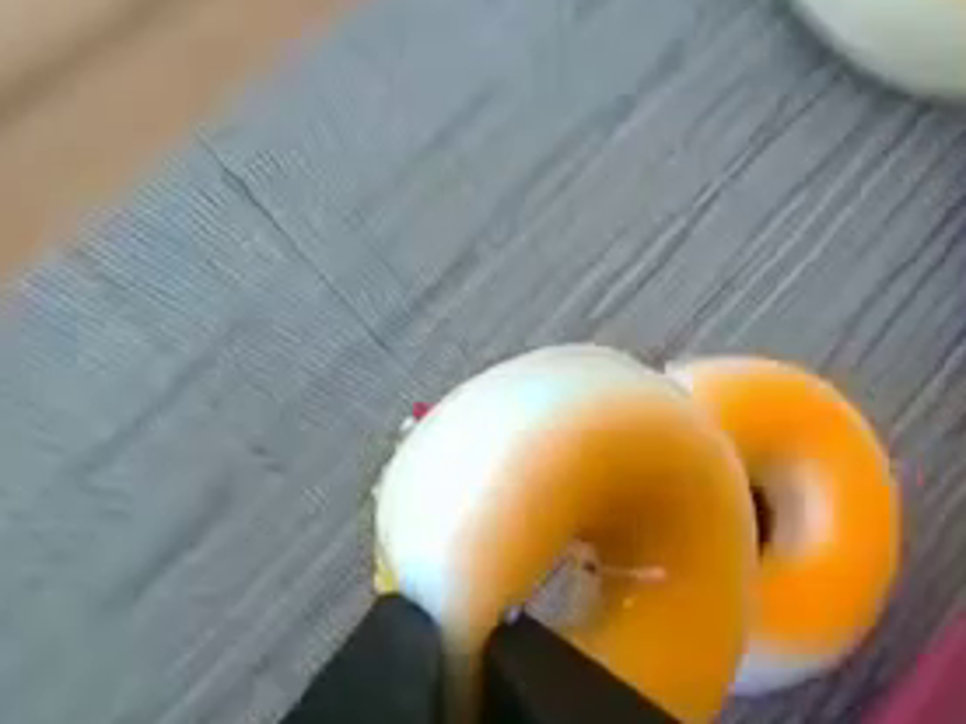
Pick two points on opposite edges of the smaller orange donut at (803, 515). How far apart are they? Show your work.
True size ≈ 4.5 cm
Edge pixels: (770, 363), (833, 661)
Apparent size = √((833 - 770)² + (661 - 363)²) = 305 px
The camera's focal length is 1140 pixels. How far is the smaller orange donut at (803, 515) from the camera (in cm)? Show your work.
Depth = focal length × true size / apparent size = 1140 × 4.5 / 305 = 16.8 cm
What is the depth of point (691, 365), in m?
0.171
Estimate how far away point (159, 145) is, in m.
0.168
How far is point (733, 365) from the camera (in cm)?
17.0
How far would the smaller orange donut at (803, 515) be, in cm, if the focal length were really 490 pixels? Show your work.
Depth = focal length × true size / apparent size = 490 × 4.5 / 305 = 7.2 cm
